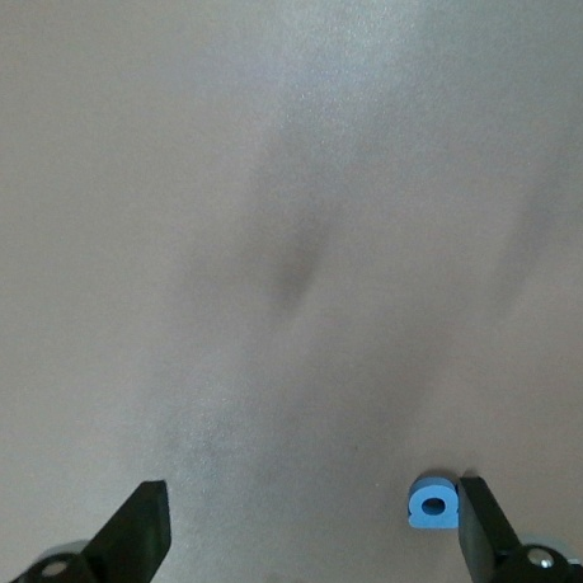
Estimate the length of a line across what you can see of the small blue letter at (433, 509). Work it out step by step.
Physical span ≈ 2.5 cm
Endpoints: (433, 478), (433, 527)
Apparent span = 527 − 478 = 49 px
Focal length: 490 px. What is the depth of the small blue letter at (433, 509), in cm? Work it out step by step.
Depth = focal length × physical span / apparent span = 490 × 2.5 / 49 = 25.0 cm
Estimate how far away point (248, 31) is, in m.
0.19
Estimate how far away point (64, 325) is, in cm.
22.0
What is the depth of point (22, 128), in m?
0.20
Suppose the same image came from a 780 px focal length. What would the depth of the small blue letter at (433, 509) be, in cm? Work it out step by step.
Depth = focal length × physical span / apparent span = 780 × 2.5 / 49 = 39.8 cm
